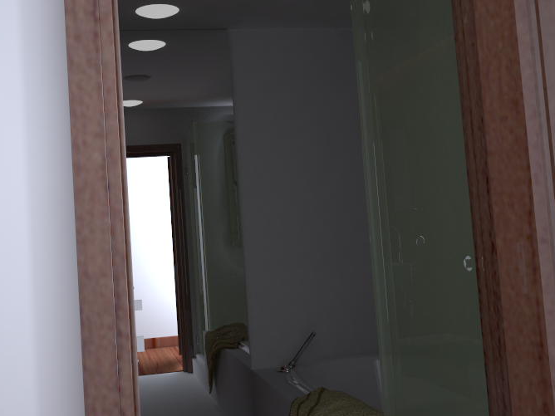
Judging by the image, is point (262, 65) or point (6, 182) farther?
point (262, 65)

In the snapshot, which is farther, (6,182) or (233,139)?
(233,139)

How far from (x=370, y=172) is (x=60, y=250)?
127cm

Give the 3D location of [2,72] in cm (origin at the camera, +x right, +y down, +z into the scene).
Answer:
(-47, -23, 124)

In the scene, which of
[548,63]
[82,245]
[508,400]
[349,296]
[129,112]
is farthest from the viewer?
[349,296]

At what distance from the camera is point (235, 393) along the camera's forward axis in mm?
3963

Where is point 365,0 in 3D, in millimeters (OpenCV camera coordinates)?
(276, -648, 2292)

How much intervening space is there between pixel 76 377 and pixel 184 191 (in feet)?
8.93

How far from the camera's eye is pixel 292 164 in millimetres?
4121

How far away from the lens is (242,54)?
13.4 feet

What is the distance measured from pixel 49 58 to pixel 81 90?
0.33ft

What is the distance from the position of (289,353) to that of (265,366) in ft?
0.49

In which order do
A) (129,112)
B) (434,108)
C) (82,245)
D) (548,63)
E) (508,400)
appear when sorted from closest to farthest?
(82,245) < (548,63) < (508,400) < (434,108) < (129,112)

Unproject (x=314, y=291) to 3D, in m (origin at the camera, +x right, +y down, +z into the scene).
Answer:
(0.20, 0.46, 4.12)

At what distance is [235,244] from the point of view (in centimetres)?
400

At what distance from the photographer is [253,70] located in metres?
4.09

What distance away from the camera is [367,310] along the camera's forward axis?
4.19m

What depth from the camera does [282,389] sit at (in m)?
3.48

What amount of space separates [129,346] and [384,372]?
124cm

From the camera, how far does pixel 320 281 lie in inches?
163

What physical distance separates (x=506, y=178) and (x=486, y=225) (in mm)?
125

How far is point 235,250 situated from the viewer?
399cm

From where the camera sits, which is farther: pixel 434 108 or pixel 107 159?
pixel 434 108
